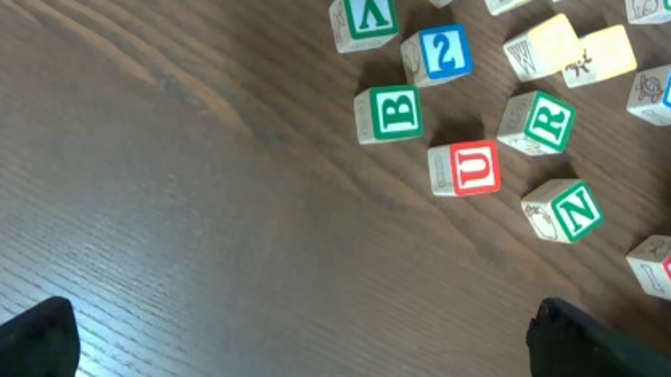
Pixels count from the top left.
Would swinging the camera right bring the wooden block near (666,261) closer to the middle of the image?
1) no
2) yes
2

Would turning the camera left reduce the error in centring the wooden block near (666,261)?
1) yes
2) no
2

